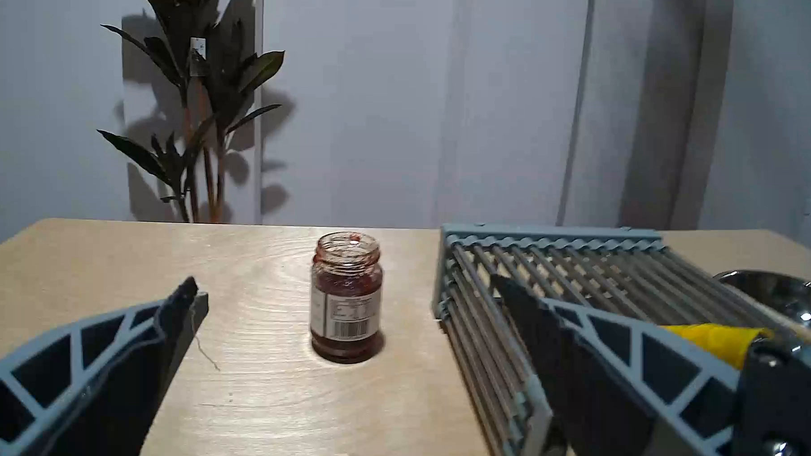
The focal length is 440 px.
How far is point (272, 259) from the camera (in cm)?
51.0
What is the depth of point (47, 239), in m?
0.511
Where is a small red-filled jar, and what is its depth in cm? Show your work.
Location: (347, 274)
Opposite edges: (346, 231), (346, 362)
Apparent size = 362 - 231 = 131 px
Physical size: about 10.5 cm
Distance from the camera = focal length * physical size / apparent size = 440 * 10.5 / 131 = 35.3 cm
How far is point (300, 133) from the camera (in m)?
1.880
